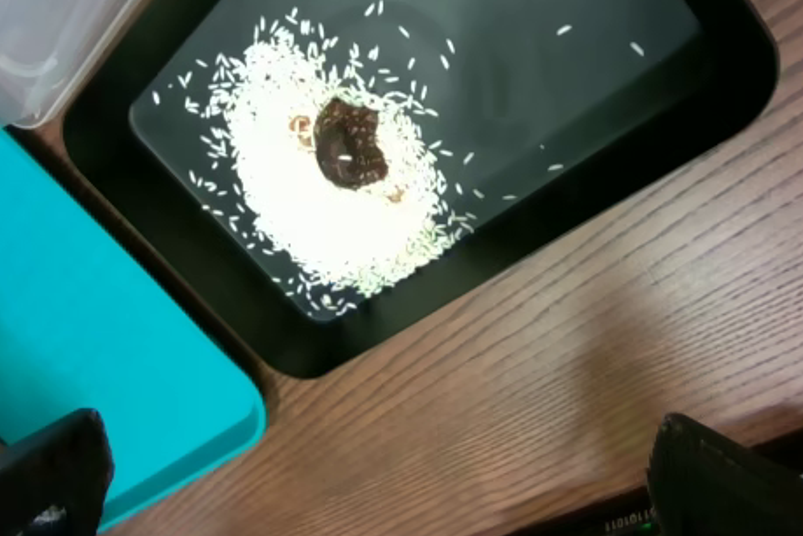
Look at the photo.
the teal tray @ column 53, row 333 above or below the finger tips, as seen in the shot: above
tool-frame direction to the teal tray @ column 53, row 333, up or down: down
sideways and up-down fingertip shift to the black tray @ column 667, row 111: right 123 mm and up 19 mm
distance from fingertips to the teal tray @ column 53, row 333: 394 mm
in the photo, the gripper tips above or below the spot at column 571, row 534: above
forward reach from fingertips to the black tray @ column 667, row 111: 171 mm
